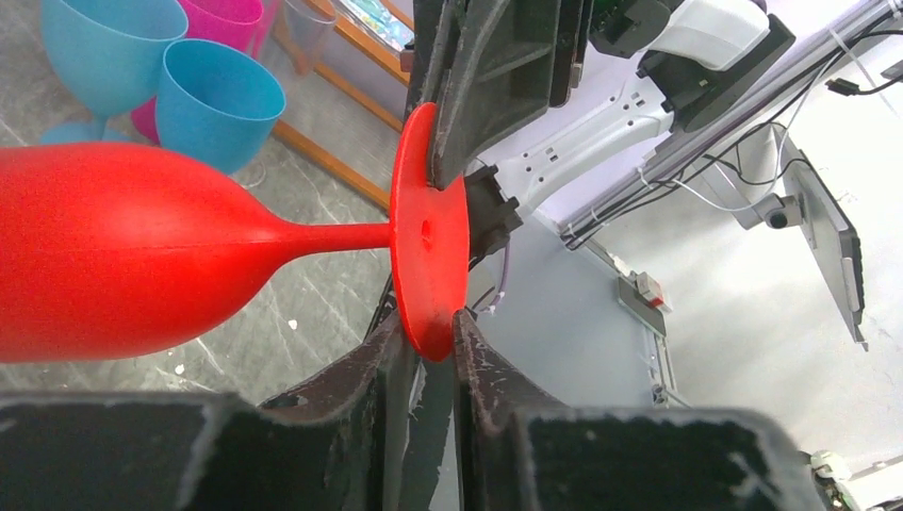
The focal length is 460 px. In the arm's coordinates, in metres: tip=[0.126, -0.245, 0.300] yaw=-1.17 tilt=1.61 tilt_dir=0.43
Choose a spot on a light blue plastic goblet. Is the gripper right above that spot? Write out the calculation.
Light blue plastic goblet: at (220, 96)
Going straight down, the gripper lands at: (431, 312)
Offset right in the picture ≈ -0.111 m
Offset up in the picture ≈ 0.259 m
Picture right, in the arm's axes = (cos(yaw), sin(yaw)) = (cos(-1.17), sin(-1.17)) = (0.390, -0.921)
Picture up, in the arm's axes = (-sin(yaw), cos(yaw)) = (0.921, 0.390)
Move = offset right · picture right + offset up · picture up = -0.111 · (0.390, -0.921) + 0.259 · (0.921, 0.390) = (0.195, 0.203) m
New position = tip + move = (0.126, -0.245) + (0.195, 0.203) = (0.321, -0.042) m
Length of the move = √(0.195² + 0.203²) = 0.281 m
Lined up (within 0.02 m)? 0.281 ≥ 0.02, so no
